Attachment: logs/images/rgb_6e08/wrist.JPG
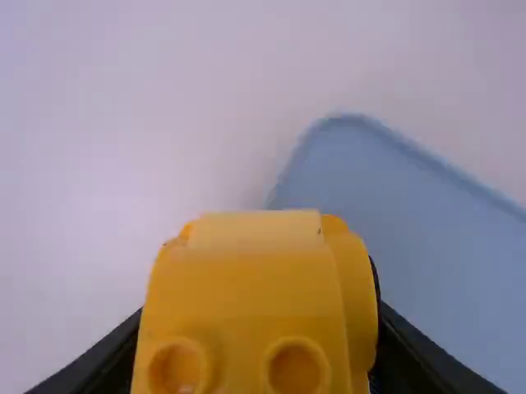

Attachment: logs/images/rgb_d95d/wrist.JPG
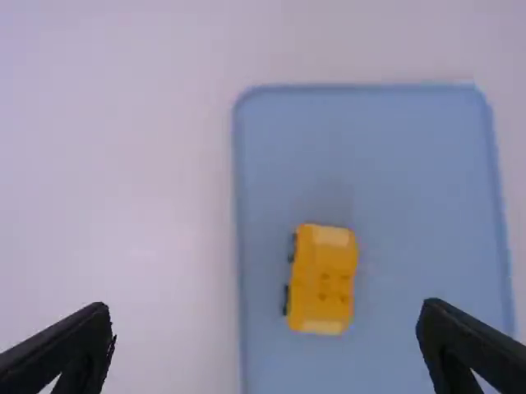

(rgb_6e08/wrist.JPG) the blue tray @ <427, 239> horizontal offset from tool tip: 10.3 cm to the right
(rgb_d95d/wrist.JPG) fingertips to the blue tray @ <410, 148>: 30.0 cm
